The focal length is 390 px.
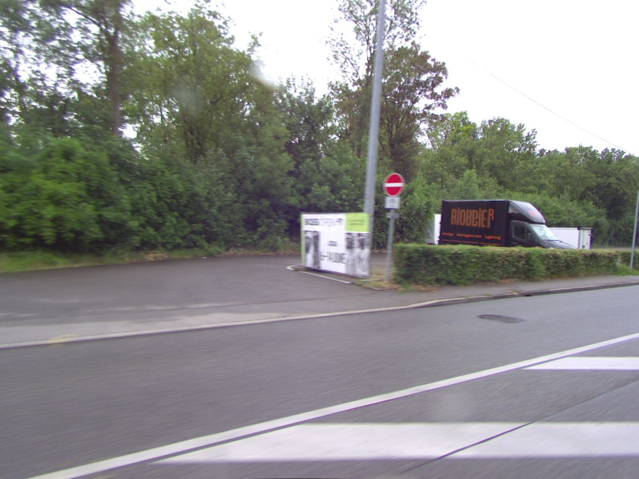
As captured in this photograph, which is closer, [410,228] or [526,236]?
[526,236]

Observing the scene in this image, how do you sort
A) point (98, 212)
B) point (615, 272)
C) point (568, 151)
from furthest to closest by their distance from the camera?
point (568, 151), point (615, 272), point (98, 212)

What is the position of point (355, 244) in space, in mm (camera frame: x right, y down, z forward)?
(1005, 148, 11285)

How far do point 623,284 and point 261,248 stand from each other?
15.9m

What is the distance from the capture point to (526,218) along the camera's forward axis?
60.0 feet

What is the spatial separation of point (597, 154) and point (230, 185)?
76451 mm

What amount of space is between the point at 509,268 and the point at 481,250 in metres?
1.81

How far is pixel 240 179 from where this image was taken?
23296 millimetres

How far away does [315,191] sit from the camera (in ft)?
76.2

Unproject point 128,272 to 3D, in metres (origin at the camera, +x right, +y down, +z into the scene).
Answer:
(-5.60, 0.92, 11.28)

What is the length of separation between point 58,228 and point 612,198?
88330mm

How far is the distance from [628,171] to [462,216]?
71794mm

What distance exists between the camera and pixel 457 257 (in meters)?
11.9

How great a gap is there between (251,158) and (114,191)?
794 centimetres

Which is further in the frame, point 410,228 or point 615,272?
point 410,228

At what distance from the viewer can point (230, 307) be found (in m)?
7.42

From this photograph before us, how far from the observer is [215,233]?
20.6 meters

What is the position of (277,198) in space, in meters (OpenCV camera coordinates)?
(-2.47, -2.33, 23.01)

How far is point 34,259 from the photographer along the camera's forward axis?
1234 centimetres

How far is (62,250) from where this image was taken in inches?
568

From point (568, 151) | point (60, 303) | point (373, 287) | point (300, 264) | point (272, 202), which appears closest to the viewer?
point (60, 303)

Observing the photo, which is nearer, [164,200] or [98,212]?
[98,212]

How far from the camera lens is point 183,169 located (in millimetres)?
20266
